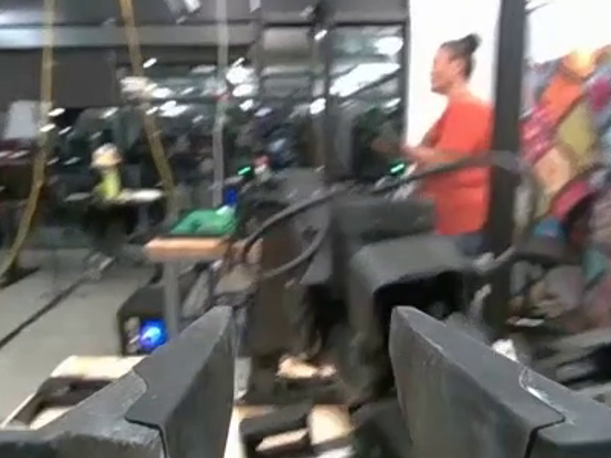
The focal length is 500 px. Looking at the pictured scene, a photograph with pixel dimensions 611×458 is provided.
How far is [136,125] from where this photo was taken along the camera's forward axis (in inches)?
190.27

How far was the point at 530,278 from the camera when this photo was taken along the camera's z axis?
3.526 m

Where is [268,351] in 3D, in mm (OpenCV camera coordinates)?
(-59, 191, 761)

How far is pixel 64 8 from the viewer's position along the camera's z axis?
4631 millimetres

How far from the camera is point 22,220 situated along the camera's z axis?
169.67 inches

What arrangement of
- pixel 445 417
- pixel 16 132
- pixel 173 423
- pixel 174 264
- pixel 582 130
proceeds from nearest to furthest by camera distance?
pixel 173 423 < pixel 445 417 < pixel 174 264 < pixel 582 130 < pixel 16 132

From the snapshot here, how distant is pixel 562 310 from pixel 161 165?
3.646m

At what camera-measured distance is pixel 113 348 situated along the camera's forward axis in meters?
2.996

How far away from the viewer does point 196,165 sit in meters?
4.749

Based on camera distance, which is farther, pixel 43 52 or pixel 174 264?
pixel 43 52

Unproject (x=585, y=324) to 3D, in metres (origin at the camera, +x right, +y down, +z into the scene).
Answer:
(1.671, 0.575, 3.061)

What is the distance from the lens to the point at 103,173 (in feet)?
14.080

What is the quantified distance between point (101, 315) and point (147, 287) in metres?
1.197

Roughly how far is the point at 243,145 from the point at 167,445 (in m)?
4.673

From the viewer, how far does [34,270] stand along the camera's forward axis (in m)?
4.591

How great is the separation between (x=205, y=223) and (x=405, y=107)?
3.351 meters

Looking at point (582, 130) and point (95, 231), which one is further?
point (95, 231)

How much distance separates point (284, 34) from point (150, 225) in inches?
90.53

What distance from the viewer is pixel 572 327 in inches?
125.60

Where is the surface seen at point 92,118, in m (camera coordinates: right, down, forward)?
(-2.044, -1.060, 4.613)

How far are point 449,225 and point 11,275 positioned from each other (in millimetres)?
4063

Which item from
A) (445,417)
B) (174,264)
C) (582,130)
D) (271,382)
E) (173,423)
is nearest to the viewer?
(173,423)

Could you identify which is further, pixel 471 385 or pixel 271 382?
pixel 271 382
